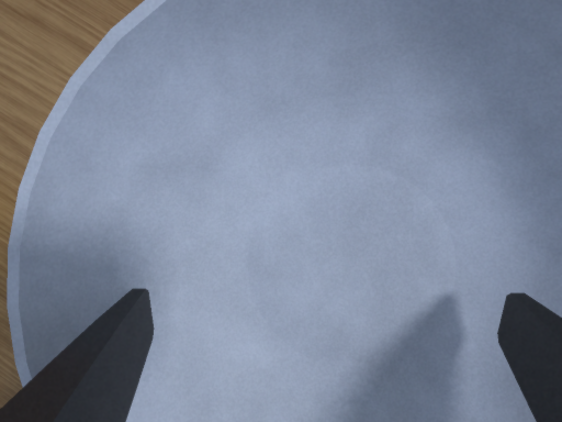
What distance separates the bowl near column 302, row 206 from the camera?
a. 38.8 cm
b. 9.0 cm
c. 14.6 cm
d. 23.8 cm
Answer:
c. 14.6 cm
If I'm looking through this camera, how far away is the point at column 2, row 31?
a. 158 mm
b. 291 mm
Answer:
a. 158 mm
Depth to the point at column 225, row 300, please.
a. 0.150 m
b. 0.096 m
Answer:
a. 0.150 m
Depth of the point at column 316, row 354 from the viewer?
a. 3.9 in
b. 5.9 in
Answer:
b. 5.9 in
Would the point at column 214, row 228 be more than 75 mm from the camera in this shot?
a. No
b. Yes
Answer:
b. Yes
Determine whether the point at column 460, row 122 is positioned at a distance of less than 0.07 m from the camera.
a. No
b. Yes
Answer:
a. No
